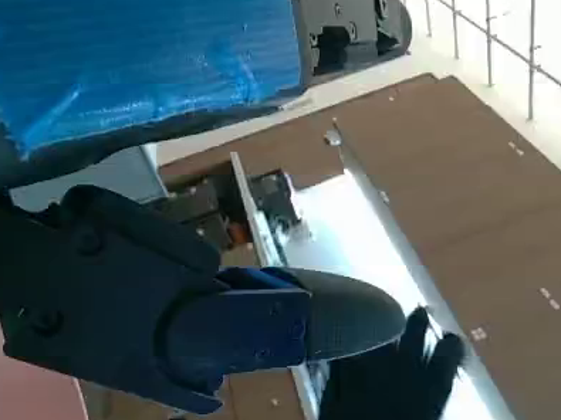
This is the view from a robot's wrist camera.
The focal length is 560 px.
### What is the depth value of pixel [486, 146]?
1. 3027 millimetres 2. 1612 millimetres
1. 3027 millimetres

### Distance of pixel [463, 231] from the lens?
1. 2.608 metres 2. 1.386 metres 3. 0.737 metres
1. 2.608 metres

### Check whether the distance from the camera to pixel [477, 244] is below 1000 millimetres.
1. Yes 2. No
2. No

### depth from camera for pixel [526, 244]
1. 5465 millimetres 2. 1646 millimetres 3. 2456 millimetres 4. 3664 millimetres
3. 2456 millimetres

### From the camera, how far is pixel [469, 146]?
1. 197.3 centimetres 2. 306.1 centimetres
2. 306.1 centimetres

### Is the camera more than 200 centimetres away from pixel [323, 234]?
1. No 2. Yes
2. Yes

